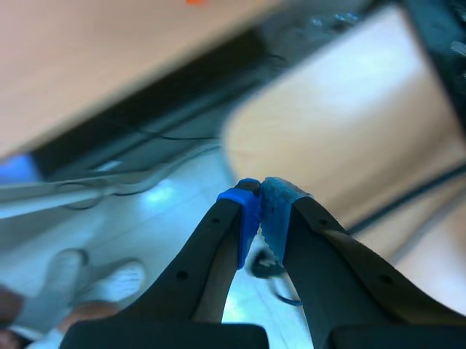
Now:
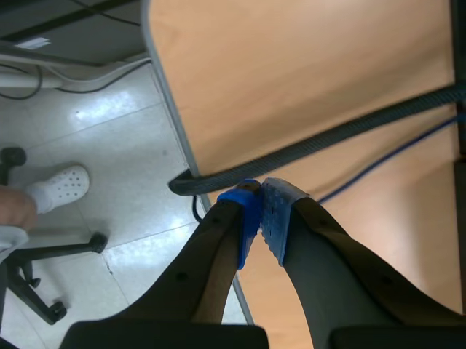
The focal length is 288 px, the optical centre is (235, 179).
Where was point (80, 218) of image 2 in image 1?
hidden
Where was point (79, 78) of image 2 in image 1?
[131, 182]
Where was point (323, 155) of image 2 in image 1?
[377, 228]
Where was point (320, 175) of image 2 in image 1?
[378, 245]
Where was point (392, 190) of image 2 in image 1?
[447, 249]
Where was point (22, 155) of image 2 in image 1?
[85, 256]
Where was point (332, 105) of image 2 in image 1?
[375, 188]
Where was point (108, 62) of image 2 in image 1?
[155, 166]
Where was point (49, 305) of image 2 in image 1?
out of view
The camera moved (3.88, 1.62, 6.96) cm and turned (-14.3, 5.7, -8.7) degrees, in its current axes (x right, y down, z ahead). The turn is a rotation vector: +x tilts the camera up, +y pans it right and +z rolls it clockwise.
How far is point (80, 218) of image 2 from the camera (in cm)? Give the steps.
Match in image 1: hidden, so can't triangulate
Depth ~ 107.0 cm
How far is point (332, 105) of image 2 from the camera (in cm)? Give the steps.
Match in image 1: (375, 188)
Lens distortion: small
Without the rotation = (375, 188) rotated by (14.3, -5.7, 8.7) degrees = (345, 135)
Shift in y = 135 - 105 = 30 px
Pixels from centre = 135 - 179 = -44 px
Depth = (focal length * move down - pixels from centre * move ahead) / shift = (288 * 1.62 - (-44) * 6.96) / 30 = (466.56 - (-306.24)) / 30 = 772.8 / 30 = 25.8 cm
